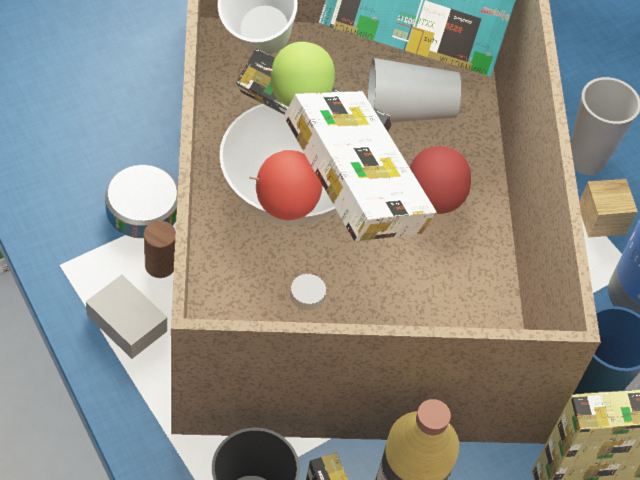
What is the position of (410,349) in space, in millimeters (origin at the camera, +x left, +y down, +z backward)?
(-85, 103, -1273)

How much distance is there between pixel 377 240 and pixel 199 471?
353mm

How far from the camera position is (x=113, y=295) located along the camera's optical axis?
146.7 centimetres

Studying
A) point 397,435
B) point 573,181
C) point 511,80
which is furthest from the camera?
point 511,80

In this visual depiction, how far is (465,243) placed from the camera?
5.189 ft

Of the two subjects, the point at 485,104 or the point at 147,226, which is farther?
the point at 485,104

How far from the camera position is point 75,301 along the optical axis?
58.86 inches

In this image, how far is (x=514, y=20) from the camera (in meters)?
1.630

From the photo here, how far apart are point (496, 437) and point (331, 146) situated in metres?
0.354

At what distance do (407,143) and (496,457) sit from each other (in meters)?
0.421

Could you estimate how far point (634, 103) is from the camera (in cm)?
159.2

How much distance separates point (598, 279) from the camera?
1.574m

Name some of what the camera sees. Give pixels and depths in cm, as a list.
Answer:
- cup (597,132): 158.3 cm

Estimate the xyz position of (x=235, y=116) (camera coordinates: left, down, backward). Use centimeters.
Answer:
(10.3, -15.1, -165.6)

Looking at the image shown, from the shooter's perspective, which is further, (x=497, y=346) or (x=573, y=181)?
(x=573, y=181)

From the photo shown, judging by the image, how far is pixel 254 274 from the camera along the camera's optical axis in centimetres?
153.1

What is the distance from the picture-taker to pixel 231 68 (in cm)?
169.8

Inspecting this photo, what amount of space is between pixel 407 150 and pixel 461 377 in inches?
16.20
